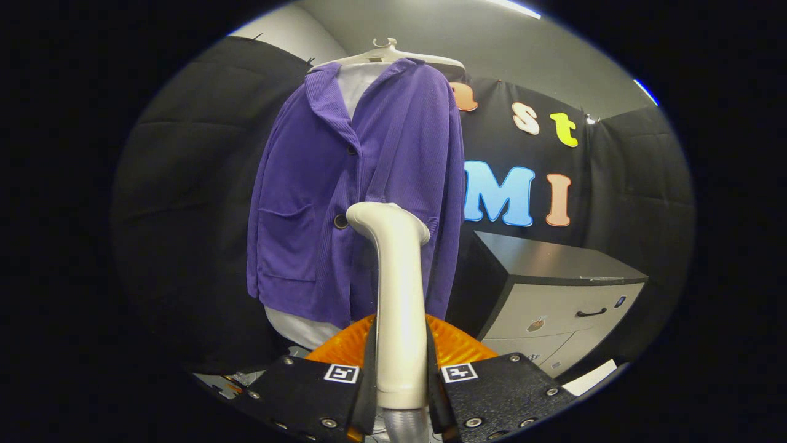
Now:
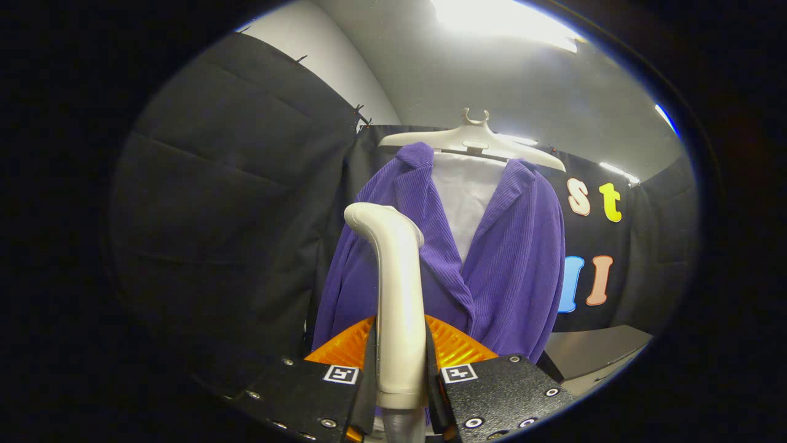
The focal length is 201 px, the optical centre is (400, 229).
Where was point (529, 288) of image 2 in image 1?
[415, 137]
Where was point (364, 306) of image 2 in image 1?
[281, 172]
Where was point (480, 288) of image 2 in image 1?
[363, 136]
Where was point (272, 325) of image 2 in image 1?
[239, 257]
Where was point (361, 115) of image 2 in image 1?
[312, 65]
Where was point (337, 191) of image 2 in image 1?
hidden
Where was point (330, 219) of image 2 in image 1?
hidden
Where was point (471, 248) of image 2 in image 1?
[357, 111]
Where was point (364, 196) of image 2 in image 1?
[288, 102]
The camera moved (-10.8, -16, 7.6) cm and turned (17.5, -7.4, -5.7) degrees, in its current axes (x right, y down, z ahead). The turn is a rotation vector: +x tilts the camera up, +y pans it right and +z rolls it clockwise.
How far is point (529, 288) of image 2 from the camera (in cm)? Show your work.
Same point in image 1: (415, 137)
Lens distortion: too large to triangulate
Depth: about 22.8 cm
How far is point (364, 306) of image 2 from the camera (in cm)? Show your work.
Same point in image 1: (281, 172)
Lens distortion: too large to triangulate
Depth: about 26.6 cm
